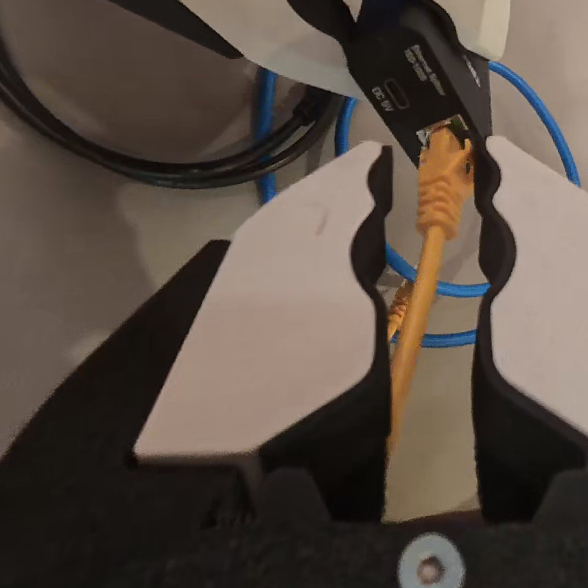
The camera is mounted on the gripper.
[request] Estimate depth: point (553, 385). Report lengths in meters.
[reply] 0.067m, roughly.
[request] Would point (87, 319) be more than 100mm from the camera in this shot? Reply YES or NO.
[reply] YES
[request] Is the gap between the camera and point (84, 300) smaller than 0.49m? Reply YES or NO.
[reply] YES
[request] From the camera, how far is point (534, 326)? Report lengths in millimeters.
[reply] The depth is 75mm.
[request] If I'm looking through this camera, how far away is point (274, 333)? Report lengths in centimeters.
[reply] Roughly 8.2cm from the viewpoint.
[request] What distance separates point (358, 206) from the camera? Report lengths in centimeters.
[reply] The depth is 10.1cm.
